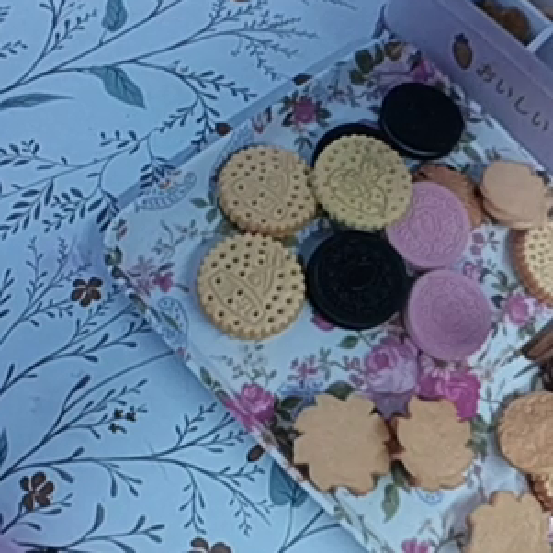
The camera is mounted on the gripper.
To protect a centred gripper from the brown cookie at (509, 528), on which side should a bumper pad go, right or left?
right

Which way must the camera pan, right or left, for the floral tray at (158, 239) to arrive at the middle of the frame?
left

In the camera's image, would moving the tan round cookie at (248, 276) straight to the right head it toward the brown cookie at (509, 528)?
yes

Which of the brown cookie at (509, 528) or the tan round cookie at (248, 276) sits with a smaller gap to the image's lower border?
the brown cookie

